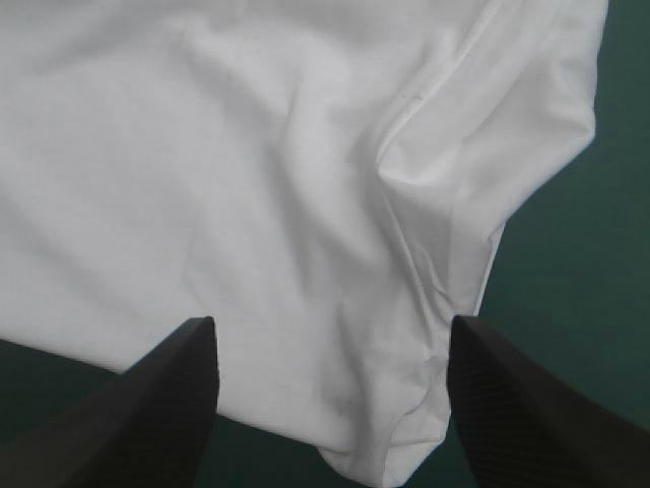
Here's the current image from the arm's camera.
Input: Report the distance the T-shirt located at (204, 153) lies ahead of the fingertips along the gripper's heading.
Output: Estimated 15.9 centimetres.
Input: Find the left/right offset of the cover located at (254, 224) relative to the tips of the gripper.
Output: Probably 3.8 centimetres to the left.
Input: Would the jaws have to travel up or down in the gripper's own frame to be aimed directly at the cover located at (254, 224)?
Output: Shift down.
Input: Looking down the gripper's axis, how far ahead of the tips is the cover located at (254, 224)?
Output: 14.1 centimetres more.
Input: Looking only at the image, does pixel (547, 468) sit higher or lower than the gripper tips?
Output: Pixel (547, 468) is lower in the image.
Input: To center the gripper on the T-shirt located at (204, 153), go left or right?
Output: Looks like left.
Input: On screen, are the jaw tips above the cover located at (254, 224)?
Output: No.
